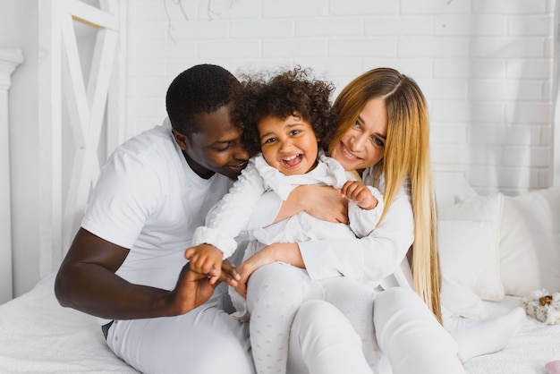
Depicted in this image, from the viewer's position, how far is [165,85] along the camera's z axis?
9.34 feet

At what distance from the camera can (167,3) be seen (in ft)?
9.25

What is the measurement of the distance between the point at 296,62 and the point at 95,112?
0.92 metres

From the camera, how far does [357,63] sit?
265cm

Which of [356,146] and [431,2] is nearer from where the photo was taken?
[356,146]

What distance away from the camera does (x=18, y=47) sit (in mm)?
2416

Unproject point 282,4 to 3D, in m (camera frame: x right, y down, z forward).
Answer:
(0.01, -0.83, 2.69)

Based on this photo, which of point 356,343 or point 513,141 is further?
point 513,141

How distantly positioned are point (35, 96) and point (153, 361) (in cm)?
147

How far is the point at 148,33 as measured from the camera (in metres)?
2.85

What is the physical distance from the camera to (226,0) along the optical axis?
2744mm

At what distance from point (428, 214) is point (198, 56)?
1.60 m

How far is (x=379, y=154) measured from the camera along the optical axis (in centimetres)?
162

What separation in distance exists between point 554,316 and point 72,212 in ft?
6.00

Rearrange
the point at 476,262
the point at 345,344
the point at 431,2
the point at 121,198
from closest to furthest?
the point at 345,344 < the point at 121,198 < the point at 476,262 < the point at 431,2

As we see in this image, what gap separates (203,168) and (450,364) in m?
0.81

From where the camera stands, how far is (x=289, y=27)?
2.70 meters

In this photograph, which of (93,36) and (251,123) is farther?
(93,36)

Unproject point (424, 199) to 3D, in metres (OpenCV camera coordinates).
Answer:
(0.38, 0.03, 1.58)

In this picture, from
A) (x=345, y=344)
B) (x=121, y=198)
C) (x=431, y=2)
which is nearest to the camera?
(x=345, y=344)

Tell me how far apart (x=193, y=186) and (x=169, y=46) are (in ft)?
4.79

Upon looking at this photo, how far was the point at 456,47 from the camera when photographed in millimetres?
2582

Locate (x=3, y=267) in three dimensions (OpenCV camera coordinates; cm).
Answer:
(-116, 33, 247)
